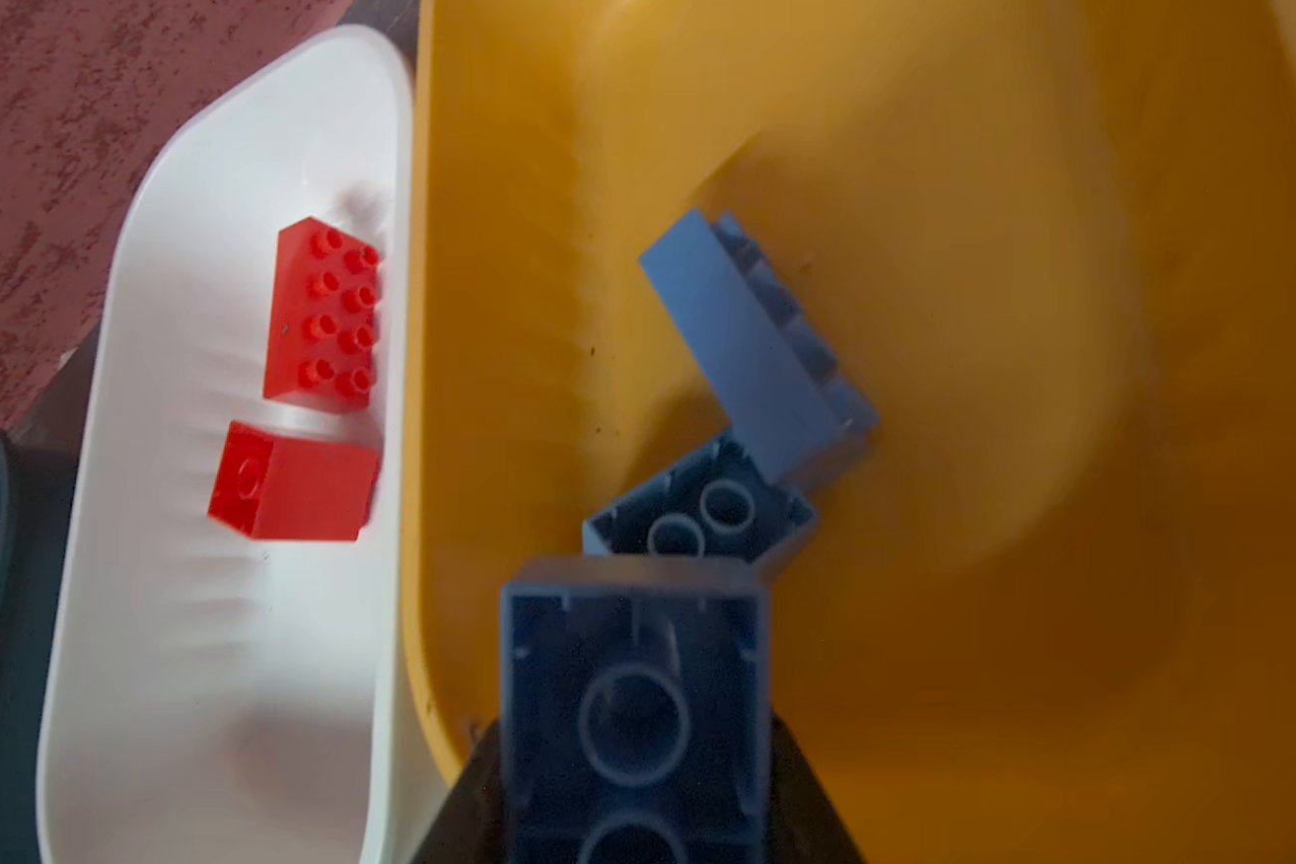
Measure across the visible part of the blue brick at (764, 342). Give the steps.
Physical span ~ 2.5 cm
Edge pixels: (709, 382), (804, 315)
Span in the image = sqrt((804 - 709)**2 + (382 - 315)**2) = 116 px
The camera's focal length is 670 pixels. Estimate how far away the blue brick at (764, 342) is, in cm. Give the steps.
Distance from the camera = focal length * physical span / span in the image = 670 * 2.5 / 116 = 14.4 cm
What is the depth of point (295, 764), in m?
0.242
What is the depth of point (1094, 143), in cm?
14.7
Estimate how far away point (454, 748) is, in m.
0.132
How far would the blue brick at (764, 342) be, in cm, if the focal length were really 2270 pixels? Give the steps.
Distance from the camera = focal length * physical span / span in the image = 2270 * 2.5 / 116 = 48.9 cm
